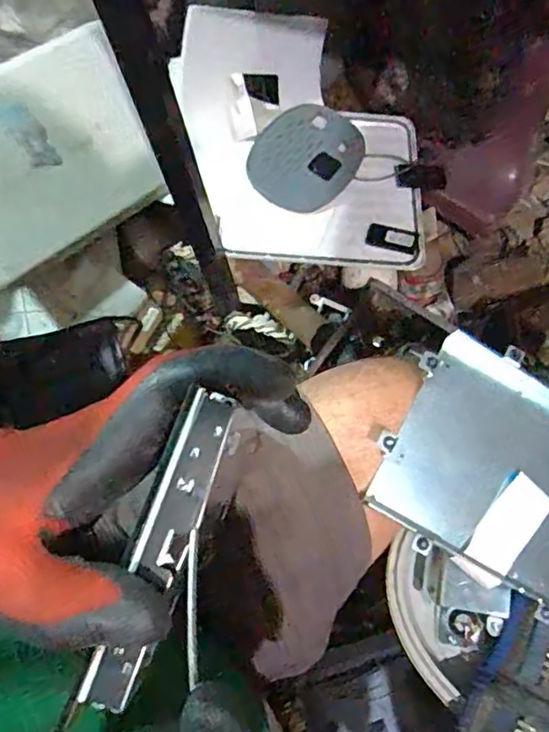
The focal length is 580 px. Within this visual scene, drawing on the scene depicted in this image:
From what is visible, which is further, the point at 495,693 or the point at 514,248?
the point at 514,248

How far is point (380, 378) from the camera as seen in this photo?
1.368 feet

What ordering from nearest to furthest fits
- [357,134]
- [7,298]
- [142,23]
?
[142,23] < [7,298] < [357,134]

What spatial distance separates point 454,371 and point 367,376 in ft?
0.207

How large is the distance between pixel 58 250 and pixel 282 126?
38.1 cm

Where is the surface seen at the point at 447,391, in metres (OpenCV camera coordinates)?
(0.125, 0.019, 0.406)

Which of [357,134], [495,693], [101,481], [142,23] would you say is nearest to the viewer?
[101,481]

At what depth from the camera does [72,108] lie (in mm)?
805

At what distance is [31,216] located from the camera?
80.6 cm

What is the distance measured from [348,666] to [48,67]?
86.8 cm

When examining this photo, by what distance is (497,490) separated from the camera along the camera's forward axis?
0.399m

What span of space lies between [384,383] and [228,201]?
0.532 meters

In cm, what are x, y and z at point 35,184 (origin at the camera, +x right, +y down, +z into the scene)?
(-30.3, -23.1, 80.4)

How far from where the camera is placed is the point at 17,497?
0.222m

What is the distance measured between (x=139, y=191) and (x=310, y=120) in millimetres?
289

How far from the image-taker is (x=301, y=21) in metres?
0.876

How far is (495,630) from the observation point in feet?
1.341

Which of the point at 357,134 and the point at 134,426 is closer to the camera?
the point at 134,426

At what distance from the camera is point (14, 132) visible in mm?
782

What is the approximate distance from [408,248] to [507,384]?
466 millimetres

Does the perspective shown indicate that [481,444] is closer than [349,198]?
Yes

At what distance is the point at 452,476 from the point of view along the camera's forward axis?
0.399m

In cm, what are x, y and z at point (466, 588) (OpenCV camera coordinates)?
(14.5, 16.8, 41.1)
